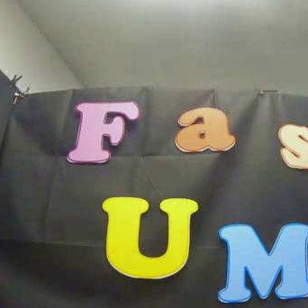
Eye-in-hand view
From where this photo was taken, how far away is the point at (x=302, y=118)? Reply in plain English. It's roughly 115 cm from the lens.
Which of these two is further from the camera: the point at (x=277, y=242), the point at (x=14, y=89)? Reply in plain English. The point at (x=14, y=89), by depth.
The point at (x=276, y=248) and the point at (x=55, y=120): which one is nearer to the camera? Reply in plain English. It looks like the point at (x=276, y=248) is nearer.
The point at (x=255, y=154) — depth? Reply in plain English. The point at (x=255, y=154) sits about 105 cm away.
